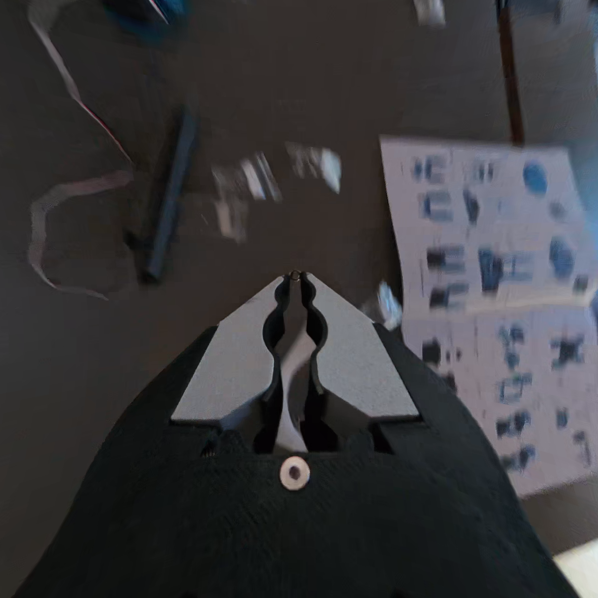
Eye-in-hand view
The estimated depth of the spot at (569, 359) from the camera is 0.32 m.
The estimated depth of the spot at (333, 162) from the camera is 0.27 m.
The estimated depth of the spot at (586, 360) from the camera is 0.33 m.
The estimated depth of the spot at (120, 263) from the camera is 0.22 m.
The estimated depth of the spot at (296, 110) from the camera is 0.26 m.
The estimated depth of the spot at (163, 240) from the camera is 0.22 m.
